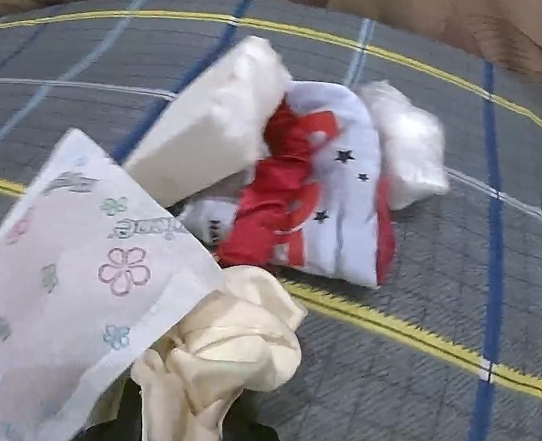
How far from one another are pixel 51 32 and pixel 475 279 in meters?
0.412

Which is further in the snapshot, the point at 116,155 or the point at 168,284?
the point at 116,155

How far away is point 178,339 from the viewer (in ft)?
0.319

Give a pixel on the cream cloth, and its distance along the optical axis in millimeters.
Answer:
(215, 374), 91 millimeters

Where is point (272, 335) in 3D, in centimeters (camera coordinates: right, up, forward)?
(0.1, -3.0, 10.3)

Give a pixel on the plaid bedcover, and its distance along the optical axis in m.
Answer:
(511,250), 0.188 m

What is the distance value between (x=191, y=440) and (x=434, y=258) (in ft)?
0.460

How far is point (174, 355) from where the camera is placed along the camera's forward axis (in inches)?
3.58

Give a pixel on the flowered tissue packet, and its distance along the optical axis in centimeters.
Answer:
(77, 288), 9.5 centimeters

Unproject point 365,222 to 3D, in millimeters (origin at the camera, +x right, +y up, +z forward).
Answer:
(36, 0, 152)

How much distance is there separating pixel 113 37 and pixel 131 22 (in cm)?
2.5

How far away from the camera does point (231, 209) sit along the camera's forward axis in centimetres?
16.7

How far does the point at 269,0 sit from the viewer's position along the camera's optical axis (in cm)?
32.8

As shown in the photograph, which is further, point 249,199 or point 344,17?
point 344,17

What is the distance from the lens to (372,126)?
182mm

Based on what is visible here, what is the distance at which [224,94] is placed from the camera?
142mm

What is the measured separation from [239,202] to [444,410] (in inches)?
4.59

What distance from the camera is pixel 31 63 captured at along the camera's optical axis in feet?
0.988

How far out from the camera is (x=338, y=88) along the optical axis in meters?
0.200

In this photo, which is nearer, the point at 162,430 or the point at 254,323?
the point at 162,430
